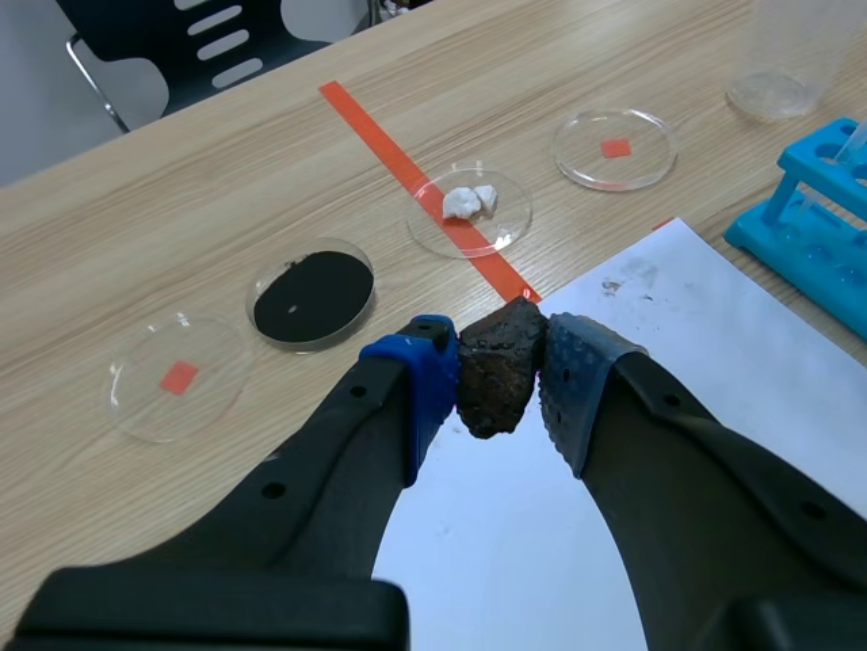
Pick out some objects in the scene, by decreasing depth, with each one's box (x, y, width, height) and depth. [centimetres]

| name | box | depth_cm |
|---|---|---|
| black chair | [57, 0, 272, 133] | 95.5 |
| clear petri dish | [554, 108, 123, 83] | 40.9 |
| clear petri dish | [726, 71, 94, 48] | 39.8 |
| white chunk | [474, 184, 23, 32] | 38.3 |
| white chunk | [443, 187, 39, 31] | 38.0 |
| clear petri dish | [406, 165, 126, 94] | 37.9 |
| clear plastic cup | [727, 0, 140, 118] | 37.2 |
| clear petri dish | [245, 239, 130, 114] | 36.2 |
| black powder | [253, 251, 121, 92] | 36.1 |
| clear petri dish | [110, 313, 142, 129] | 34.2 |
| blue test tube rack | [725, 118, 142, 220] | 32.2 |
| white paper sheet | [374, 220, 493, 431] | 26.4 |

